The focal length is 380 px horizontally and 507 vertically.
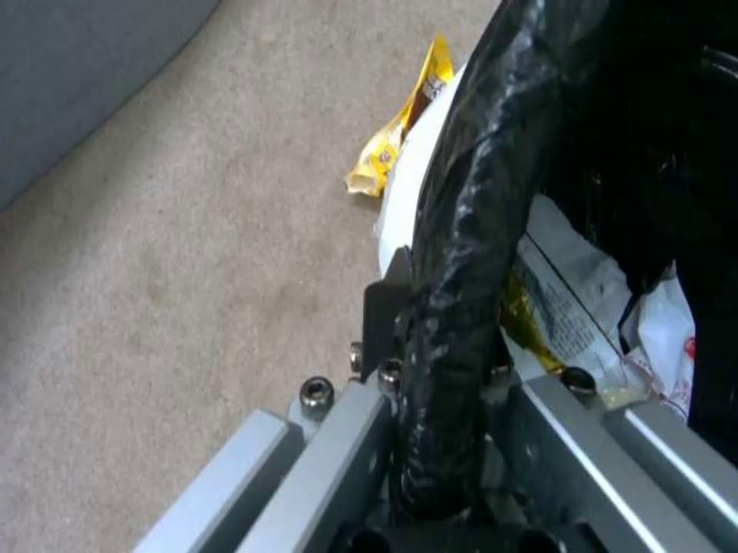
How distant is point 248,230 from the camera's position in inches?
18.52

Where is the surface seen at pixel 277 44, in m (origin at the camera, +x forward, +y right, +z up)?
(0.559, -0.136, 0.263)

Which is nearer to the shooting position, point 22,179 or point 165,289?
point 165,289

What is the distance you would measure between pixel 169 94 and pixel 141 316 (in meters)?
0.259

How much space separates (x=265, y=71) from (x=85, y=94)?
24.0 centimetres

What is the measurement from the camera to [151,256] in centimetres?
47.3

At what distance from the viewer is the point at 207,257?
1.526ft

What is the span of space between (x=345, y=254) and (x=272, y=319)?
10.2 cm

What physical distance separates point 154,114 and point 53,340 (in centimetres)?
26.3

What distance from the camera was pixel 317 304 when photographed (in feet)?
1.421

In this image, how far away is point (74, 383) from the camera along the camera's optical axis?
1.421ft

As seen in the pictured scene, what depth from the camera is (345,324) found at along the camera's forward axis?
1.391 ft

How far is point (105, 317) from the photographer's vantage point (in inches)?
17.89

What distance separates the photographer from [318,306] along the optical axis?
43.2 cm

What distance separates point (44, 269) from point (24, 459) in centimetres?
17.9

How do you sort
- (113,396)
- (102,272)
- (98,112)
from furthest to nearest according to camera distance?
1. (98,112)
2. (102,272)
3. (113,396)

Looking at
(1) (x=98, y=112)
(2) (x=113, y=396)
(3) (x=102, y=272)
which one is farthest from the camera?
(1) (x=98, y=112)

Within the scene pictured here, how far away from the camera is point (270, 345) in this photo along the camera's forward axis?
425 millimetres

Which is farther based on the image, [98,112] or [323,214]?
[98,112]

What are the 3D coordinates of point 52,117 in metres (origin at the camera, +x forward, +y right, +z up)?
(0.488, -0.415, 0.159)

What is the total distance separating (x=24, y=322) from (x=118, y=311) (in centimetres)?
12.3

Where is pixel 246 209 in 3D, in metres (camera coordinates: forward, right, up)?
(0.480, -0.156, 0.067)

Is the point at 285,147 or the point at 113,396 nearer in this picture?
the point at 113,396
